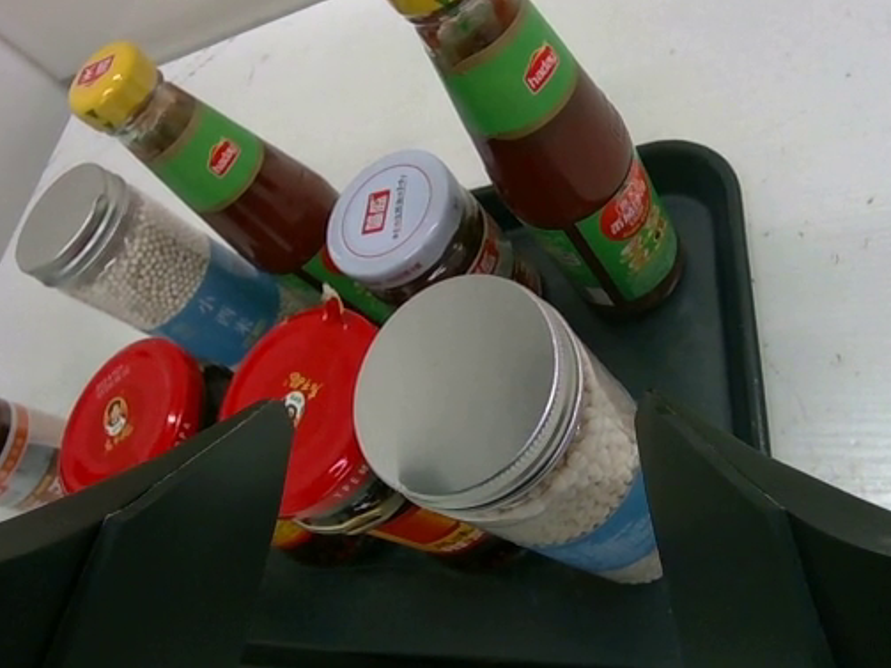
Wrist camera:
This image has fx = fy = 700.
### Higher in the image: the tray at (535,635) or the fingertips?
The fingertips.

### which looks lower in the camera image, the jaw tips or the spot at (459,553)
The spot at (459,553).

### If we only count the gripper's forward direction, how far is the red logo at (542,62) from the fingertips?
Approximately 11.1 centimeters.

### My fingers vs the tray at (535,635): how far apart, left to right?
2.5 centimeters right.

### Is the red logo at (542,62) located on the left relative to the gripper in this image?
No.

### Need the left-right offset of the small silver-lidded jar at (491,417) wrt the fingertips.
0.6 centimeters right.

